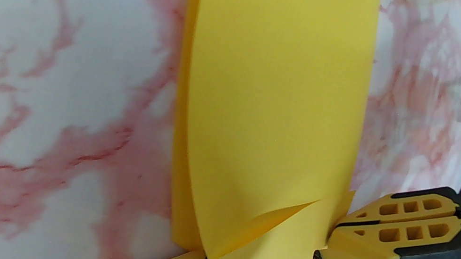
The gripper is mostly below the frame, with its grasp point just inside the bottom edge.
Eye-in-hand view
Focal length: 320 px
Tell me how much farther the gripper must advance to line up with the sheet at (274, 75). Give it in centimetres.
3.2

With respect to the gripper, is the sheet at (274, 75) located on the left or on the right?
right

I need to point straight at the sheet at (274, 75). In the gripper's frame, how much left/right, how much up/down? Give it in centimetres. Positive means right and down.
1.1, -4.6

